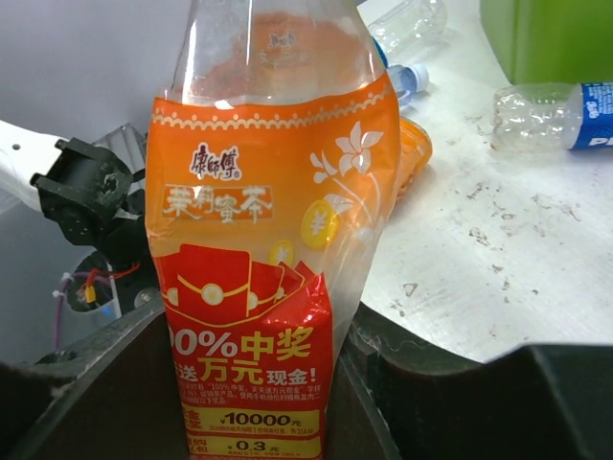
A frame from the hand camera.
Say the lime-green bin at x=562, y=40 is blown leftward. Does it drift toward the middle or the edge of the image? the middle
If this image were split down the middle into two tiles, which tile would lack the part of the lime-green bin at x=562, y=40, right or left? left
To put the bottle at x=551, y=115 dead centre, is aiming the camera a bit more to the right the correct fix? yes
